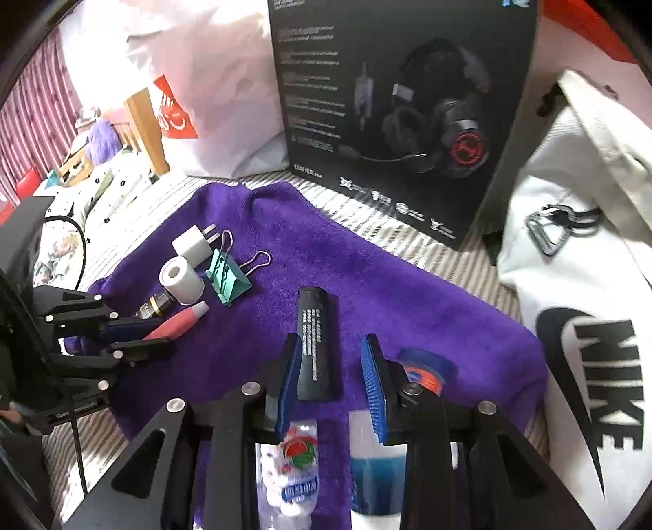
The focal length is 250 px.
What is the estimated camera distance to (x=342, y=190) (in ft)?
0.829

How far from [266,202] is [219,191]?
6.2 centimetres

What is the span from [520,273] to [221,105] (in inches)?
11.86

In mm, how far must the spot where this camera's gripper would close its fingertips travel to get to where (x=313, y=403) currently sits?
47

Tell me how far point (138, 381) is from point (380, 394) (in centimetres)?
19.4

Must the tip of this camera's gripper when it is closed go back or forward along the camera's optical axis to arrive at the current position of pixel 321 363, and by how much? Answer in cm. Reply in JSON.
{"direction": "forward", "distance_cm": 2.0}

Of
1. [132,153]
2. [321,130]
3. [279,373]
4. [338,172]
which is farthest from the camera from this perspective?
[132,153]

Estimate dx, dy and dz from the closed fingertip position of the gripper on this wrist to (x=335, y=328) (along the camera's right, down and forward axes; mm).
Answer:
(2, -1, 42)

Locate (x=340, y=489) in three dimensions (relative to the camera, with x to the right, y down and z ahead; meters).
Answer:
(0.006, 0.129, 0.111)

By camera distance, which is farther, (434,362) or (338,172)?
(338,172)

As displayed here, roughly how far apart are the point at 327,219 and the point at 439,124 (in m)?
0.113

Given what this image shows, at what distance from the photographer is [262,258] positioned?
0.206 metres

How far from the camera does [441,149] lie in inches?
6.00

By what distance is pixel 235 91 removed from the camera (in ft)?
0.595

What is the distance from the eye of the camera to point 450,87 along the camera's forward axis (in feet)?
0.369

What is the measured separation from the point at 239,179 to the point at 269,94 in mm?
118

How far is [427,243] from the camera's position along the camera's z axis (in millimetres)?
220

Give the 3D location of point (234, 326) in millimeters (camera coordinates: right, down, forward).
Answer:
(-72, 37, 175)

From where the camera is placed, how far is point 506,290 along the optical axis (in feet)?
0.611

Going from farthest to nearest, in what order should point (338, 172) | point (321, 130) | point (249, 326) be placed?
point (338, 172), point (321, 130), point (249, 326)

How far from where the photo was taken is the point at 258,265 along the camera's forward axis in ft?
0.664

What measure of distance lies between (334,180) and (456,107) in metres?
0.149

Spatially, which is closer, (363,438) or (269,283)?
(363,438)

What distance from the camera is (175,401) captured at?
0.208 ft

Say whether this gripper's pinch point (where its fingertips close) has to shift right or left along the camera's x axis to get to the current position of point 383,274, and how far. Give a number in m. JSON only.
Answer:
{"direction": "right", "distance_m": 0.034}

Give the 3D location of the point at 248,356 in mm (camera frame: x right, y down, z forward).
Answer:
(-58, 55, 163)
